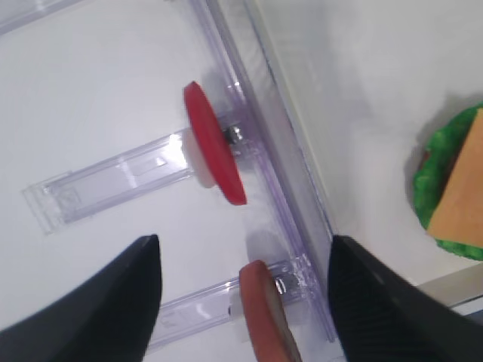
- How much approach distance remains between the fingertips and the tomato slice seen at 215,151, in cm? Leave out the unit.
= 7.8
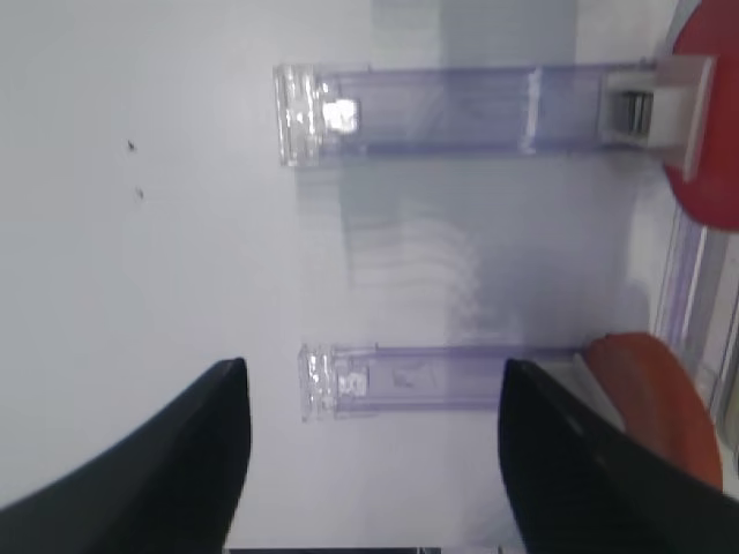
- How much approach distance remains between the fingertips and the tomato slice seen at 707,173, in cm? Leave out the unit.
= 7.8
